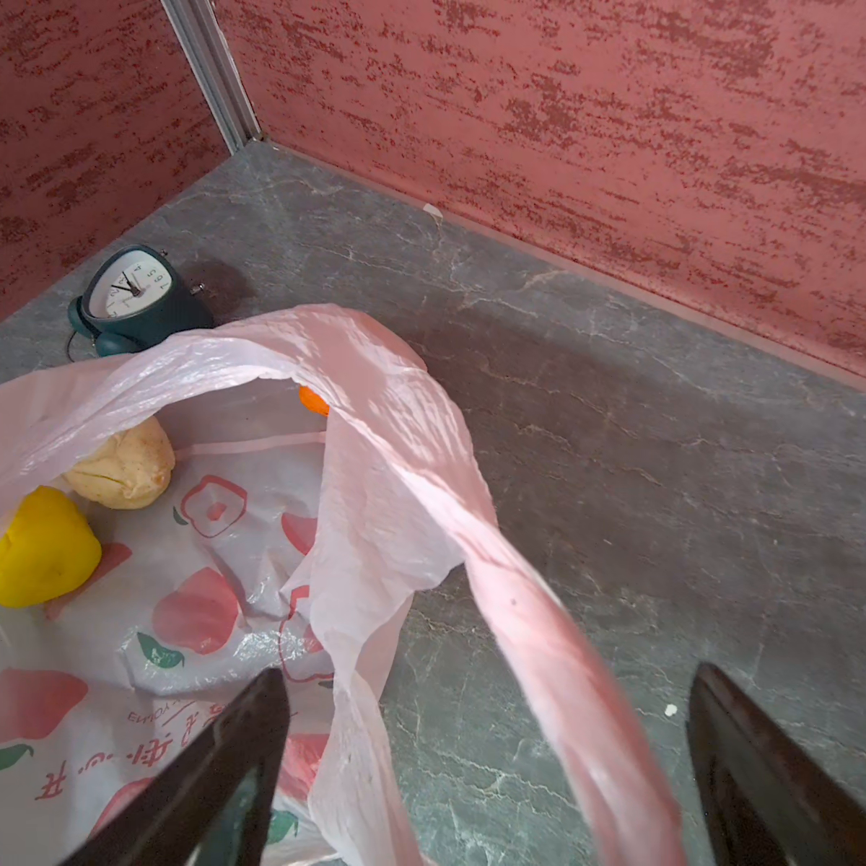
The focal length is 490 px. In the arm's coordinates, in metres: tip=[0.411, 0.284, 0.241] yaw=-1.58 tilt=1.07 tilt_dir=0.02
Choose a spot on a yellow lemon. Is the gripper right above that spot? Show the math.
Yellow lemon: at (39, 548)
Going straight down, the gripper lands at: (500, 752)
Gap right in the picture: about -0.286 m
Gap up in the picture: about 0.102 m
Picture right, in the arm's axes = (cos(yaw), sin(yaw)) = (cos(-1.58), sin(-1.58)) = (-0.009, -1.000)
Picture up, in the arm's axes = (-sin(yaw), cos(yaw)) = (1.000, -0.009)
Move = gap right * picture right + gap up * picture up = -0.286 * (-0.009, -1.000) + 0.102 * (1.000, -0.009) = (0.105, 0.285) m
Goal = tip + move = (0.411, 0.284) + (0.105, 0.285) = (0.516, 0.569) m
Length of the move = sqrt(0.105^2 + 0.285^2) = 0.304 m
Lined up (within 0.02 m)? 0.304 >= 0.02, so no
